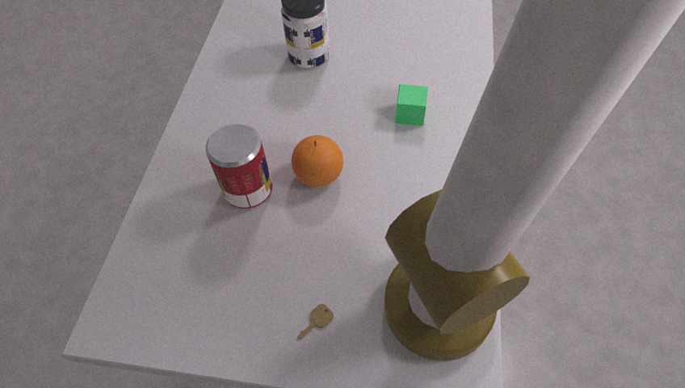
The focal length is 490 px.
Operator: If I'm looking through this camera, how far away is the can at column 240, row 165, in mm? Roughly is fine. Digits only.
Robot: 636
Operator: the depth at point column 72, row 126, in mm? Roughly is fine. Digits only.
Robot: 1926
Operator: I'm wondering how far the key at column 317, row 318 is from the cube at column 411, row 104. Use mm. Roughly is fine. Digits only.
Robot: 358
